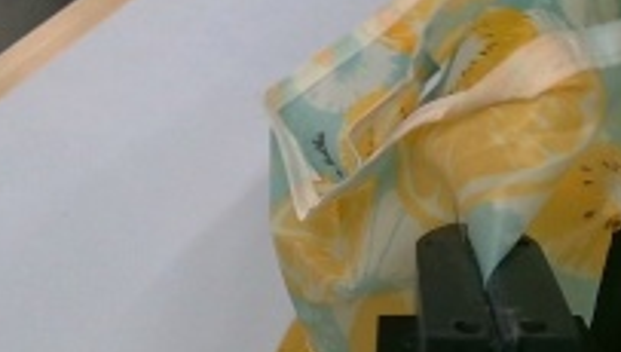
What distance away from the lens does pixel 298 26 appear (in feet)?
1.355

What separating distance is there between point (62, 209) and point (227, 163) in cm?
8.5

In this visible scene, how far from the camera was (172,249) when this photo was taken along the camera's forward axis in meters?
0.313

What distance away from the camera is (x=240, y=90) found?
383 mm

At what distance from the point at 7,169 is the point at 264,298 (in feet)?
0.596

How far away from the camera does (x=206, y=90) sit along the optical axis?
39.0 centimetres

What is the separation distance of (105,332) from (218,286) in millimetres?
50

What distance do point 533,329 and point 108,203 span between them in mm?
294

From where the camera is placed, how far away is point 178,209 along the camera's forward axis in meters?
0.330

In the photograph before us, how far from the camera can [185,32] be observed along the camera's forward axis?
436mm

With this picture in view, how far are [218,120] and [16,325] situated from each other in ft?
0.460

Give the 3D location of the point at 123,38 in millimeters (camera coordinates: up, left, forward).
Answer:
(85, 115, 447)

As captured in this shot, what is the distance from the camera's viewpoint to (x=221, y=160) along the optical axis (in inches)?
13.65

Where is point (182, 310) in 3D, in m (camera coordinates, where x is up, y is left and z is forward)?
(-0.058, 0.054, 0.286)

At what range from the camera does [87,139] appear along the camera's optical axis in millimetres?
383

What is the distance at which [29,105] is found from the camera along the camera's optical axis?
0.419 m

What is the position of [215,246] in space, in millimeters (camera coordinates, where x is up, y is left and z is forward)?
(-32, 42, 307)
